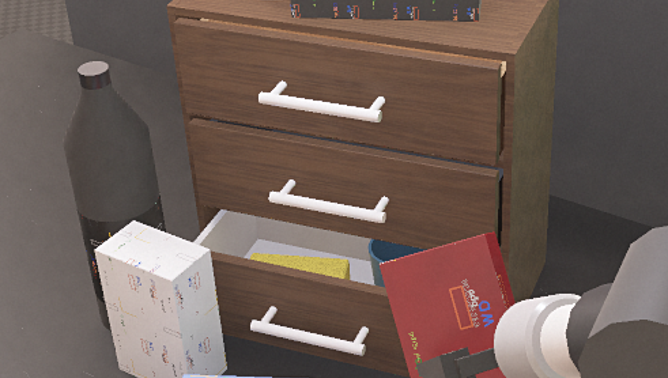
From the camera's point of view, which is nearer: the box seen at (451, 318) or point (339, 182)? box seen at (451, 318)
Is it point (397, 163) or point (563, 31) that's closer to the camera? point (397, 163)
Find the depth of point (410, 178). Use feet. Digits only. 3.9
